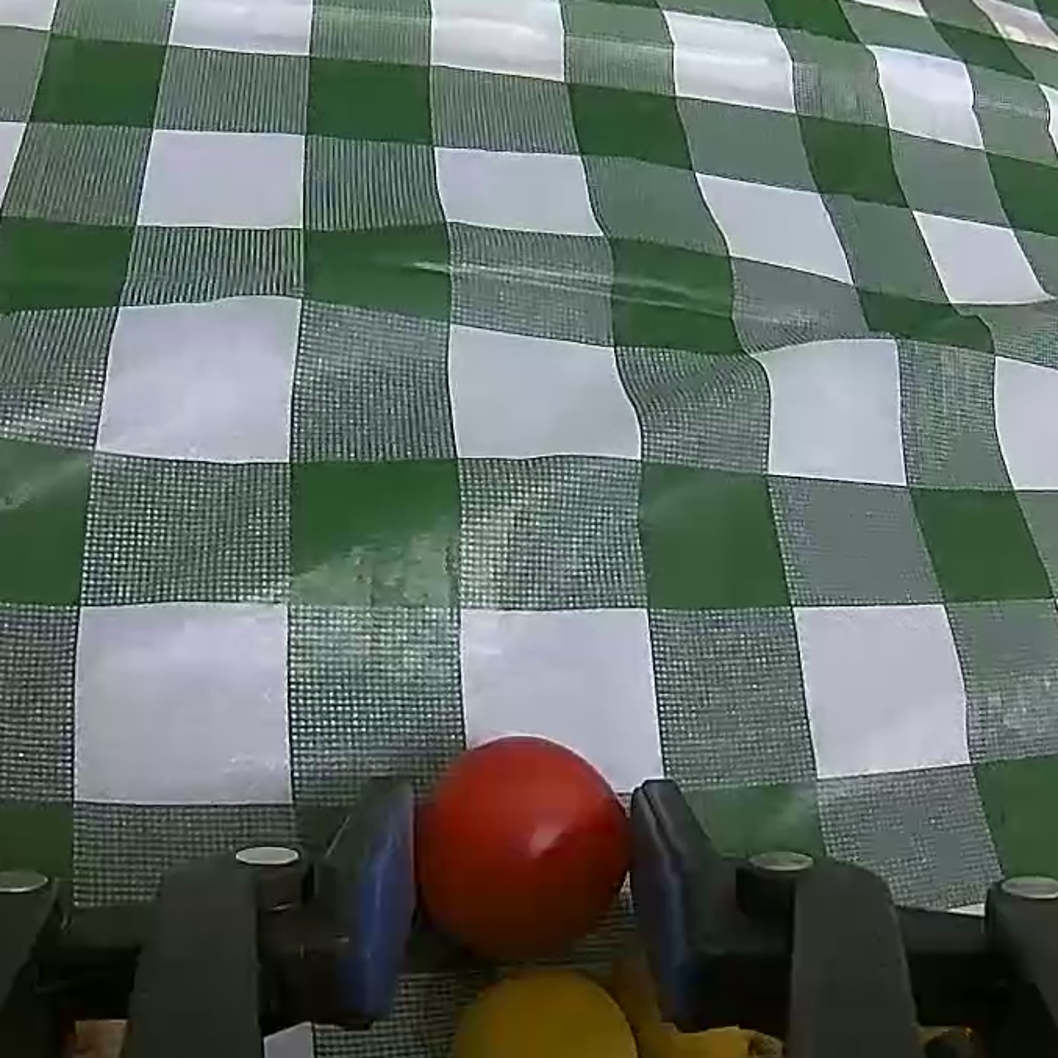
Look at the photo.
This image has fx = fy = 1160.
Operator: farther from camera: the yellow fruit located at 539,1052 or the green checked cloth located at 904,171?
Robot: the green checked cloth
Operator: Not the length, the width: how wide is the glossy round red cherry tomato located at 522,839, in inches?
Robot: approx. 1.1 inches
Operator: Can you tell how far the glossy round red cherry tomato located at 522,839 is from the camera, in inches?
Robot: approx. 5.7 inches
